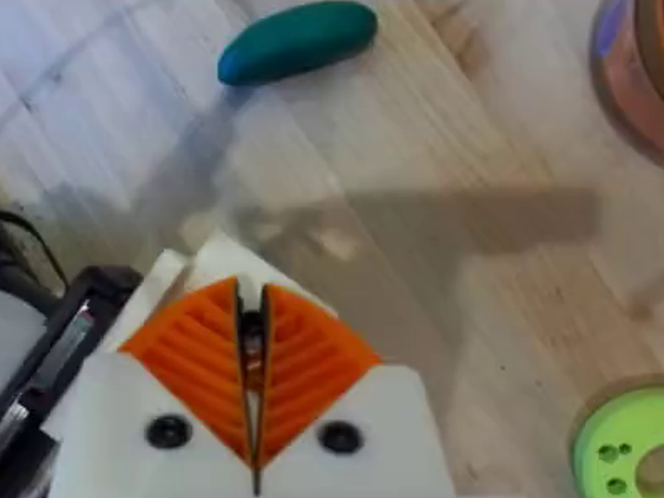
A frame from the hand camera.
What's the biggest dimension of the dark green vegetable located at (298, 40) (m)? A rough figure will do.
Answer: 0.09 m.
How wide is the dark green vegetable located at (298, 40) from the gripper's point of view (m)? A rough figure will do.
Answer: 0.03 m.
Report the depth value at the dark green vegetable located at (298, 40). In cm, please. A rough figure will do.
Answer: 33 cm.
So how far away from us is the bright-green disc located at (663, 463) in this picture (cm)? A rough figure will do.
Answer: 34 cm.
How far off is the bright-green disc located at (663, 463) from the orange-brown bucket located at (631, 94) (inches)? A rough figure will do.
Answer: 8 in.
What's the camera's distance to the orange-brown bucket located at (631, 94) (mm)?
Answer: 288 mm.
